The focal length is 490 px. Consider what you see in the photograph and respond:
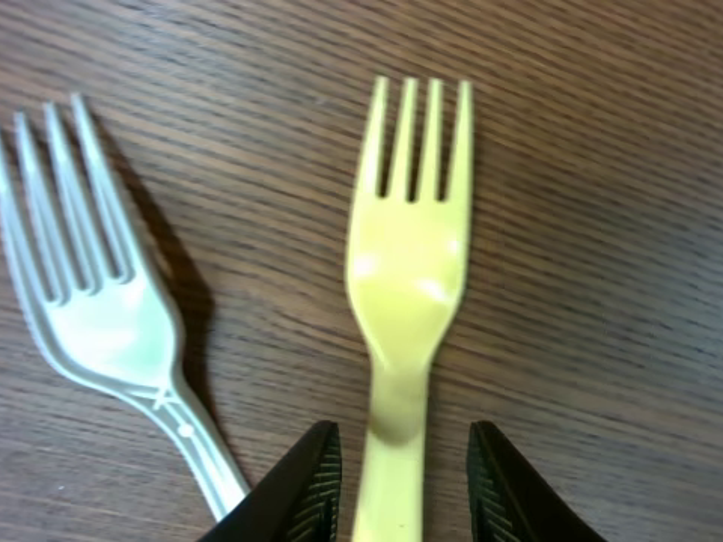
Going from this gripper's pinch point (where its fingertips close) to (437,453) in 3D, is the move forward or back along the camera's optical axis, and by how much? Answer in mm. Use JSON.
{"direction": "forward", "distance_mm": 28}

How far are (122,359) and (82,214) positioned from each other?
31 millimetres

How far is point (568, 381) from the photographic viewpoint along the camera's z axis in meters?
0.117

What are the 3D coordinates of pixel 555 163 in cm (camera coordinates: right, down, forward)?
(4.3, -2.4, 10.5)

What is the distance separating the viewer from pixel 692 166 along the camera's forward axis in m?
0.104

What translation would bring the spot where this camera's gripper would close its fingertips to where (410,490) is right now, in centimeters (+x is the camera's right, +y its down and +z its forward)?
(0.3, 1.8, 2.0)

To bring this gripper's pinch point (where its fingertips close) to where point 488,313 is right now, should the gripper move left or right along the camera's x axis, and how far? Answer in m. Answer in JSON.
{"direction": "right", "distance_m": 0.022}

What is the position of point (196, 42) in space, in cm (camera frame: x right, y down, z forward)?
(-3.3, -4.7, 10.3)

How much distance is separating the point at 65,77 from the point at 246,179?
41mm

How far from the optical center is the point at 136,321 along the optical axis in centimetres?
10.4

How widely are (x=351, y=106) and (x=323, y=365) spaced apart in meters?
0.060

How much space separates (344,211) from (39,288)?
0.207 feet

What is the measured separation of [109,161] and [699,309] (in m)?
0.140

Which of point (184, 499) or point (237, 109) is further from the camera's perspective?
point (184, 499)

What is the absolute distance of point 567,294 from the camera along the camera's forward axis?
4.41 inches

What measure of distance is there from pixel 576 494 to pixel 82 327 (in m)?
0.125

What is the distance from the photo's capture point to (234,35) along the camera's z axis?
0.103m

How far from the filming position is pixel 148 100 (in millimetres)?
106

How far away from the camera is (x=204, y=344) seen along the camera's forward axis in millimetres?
118

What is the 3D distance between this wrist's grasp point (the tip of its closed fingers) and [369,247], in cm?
4.1

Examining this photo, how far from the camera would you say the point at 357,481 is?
0.412ft

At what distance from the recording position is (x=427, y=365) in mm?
109

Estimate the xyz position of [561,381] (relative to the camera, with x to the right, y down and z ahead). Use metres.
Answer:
(0.050, 0.028, 0.117)

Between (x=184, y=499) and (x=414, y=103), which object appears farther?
(x=184, y=499)
